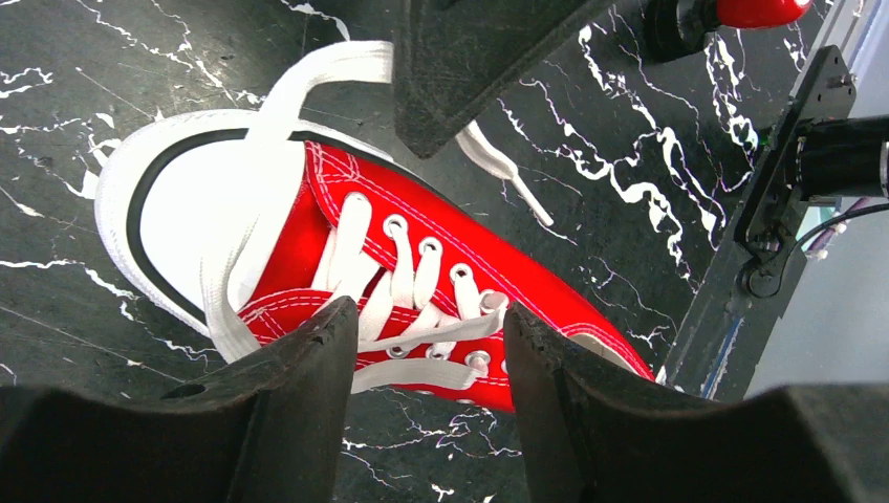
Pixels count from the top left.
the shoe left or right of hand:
Left.
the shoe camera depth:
146mm.
